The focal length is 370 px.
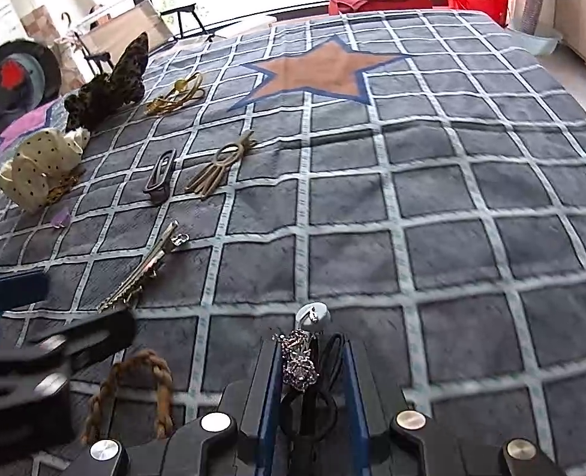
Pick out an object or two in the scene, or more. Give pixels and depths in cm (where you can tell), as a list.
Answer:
- braided brown hair tie (134,390)
- cream polka-dot scrunchie (41,167): 24.8 cm
- fan-shaped metal clip (224,164): 22.1 cm
- beaded black hair tie (305,371)
- bed (500,185): 16.6 cm
- dark oblong clip (159,173): 23.7 cm

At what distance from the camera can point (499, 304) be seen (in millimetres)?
127

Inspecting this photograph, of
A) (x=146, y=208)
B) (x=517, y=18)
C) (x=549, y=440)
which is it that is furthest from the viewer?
(x=517, y=18)

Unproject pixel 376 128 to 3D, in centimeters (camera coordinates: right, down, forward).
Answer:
(5.0, -6.7, 21.4)

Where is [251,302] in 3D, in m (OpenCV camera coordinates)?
(-0.018, 0.027, 0.154)

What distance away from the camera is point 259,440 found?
70mm

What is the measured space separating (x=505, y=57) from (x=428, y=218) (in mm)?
217

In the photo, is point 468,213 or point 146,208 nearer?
point 468,213

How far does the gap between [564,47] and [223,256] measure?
84.97 inches

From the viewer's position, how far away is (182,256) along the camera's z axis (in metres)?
0.181

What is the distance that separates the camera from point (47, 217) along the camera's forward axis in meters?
0.246

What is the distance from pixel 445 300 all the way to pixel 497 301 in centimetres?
2.2

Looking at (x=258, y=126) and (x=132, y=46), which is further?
(x=132, y=46)

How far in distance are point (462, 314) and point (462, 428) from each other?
44mm

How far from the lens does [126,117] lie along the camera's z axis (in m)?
0.324

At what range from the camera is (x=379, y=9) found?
1.241m

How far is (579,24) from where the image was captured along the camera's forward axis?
1100 millimetres

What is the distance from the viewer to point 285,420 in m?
0.112
